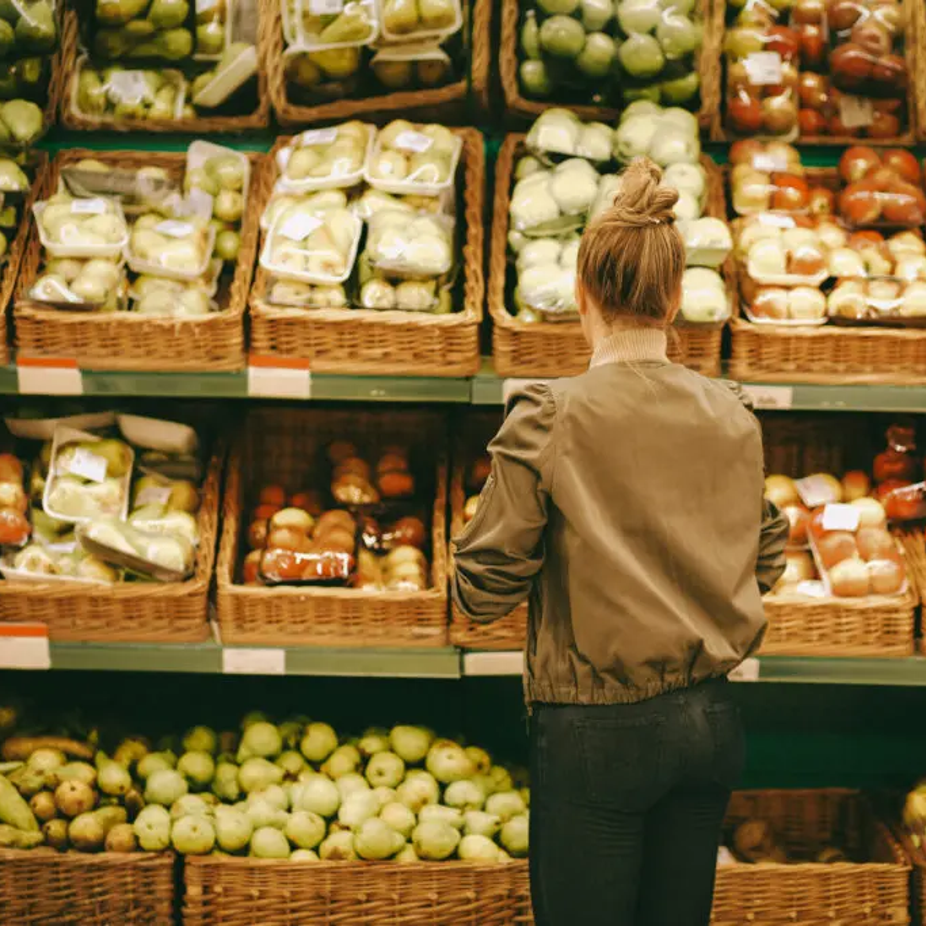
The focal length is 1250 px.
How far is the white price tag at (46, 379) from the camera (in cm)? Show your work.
Endpoints: (16, 376), (82, 377)
Real size: about 13.4 cm
Apparent size = sqrt((82 - 16)^2 + (377 - 376)^2) = 66 px
Depth = focal length * real size / apparent size = 1250 * 13.4 / 66 = 253.8 cm
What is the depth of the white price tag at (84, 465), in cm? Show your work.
Endpoints: (66, 457), (107, 472)
Real size: about 9.5 cm
Apparent size = sqrt((107 - 66)^2 + (472 - 457)^2) = 44 px
Depth = focal length * real size / apparent size = 1250 * 9.5 / 44 = 269.9 cm
